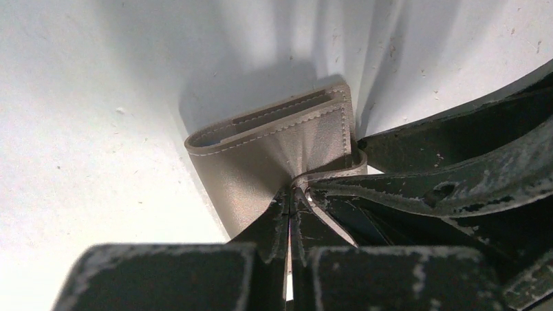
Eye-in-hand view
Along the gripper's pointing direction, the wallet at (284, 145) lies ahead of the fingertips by 1.0 cm.
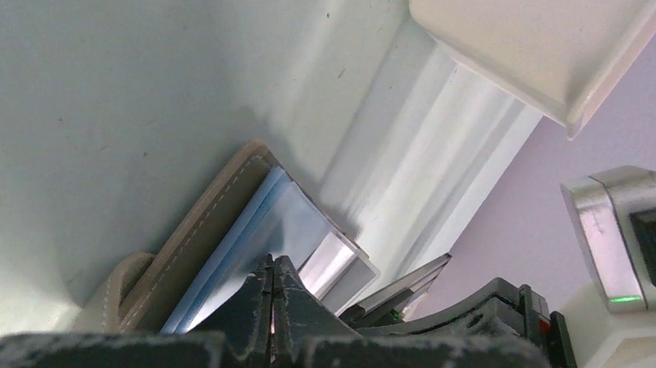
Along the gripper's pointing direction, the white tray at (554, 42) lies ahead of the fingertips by 1.4 cm.
